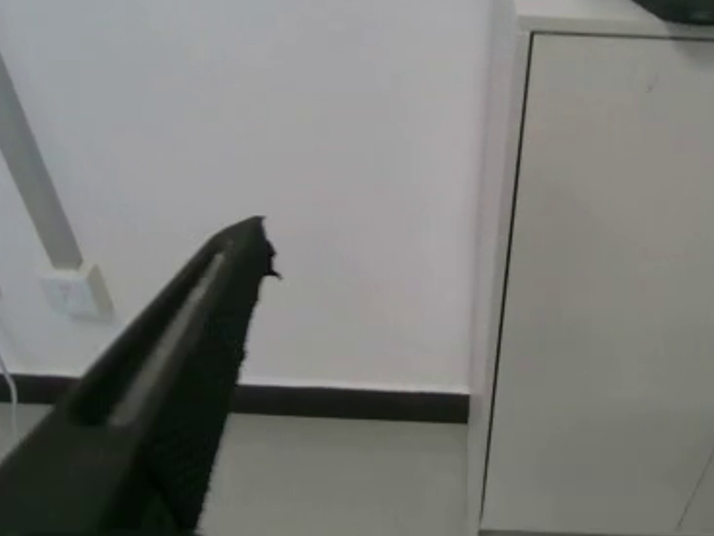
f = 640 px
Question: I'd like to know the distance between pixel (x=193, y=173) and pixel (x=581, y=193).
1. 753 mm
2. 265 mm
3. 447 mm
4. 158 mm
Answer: 3.

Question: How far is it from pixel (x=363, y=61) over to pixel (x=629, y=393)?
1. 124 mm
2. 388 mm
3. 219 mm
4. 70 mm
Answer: 2.

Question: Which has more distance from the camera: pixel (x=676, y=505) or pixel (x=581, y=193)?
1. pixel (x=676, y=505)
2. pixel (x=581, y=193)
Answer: 1.

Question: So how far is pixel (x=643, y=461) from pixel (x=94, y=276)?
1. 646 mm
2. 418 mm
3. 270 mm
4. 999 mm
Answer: 1.

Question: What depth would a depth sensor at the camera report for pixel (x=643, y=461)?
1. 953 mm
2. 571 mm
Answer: 2.

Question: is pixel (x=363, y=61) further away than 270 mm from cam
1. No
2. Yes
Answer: 2.

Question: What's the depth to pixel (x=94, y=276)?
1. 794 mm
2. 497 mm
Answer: 1.

